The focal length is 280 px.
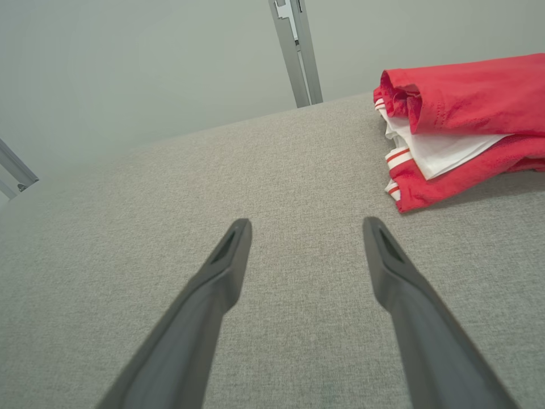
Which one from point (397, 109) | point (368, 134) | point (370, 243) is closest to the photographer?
point (370, 243)

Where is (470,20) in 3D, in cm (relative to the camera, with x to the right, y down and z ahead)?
(44.2, -41.2, 57.5)

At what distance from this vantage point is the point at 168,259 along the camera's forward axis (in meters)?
0.273

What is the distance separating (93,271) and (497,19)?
87.2 centimetres

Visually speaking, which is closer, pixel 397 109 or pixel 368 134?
pixel 397 109

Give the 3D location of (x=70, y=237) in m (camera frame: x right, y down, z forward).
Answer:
(-0.246, 0.040, 0.359)

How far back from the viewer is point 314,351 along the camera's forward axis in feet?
0.592

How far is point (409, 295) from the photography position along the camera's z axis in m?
0.072

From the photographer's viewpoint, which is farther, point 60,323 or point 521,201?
point 60,323

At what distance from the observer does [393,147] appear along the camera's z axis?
0.960ft

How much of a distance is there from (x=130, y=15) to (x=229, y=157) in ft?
1.831

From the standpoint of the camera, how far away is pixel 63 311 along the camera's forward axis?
0.274m

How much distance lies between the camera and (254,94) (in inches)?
29.95

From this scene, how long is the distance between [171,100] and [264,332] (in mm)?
765

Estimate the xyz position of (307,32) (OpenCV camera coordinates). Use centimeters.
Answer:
(8.2, -40.4, 64.8)

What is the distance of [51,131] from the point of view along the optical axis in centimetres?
91.7

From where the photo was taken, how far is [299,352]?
18.3 cm

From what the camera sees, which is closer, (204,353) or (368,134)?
(204,353)

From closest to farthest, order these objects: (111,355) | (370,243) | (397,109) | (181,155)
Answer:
(370,243) → (111,355) → (397,109) → (181,155)

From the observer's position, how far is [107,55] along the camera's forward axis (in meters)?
0.743

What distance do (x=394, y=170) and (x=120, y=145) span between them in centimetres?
91.2

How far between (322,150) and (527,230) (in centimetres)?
20.6

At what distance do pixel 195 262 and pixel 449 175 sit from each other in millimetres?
227
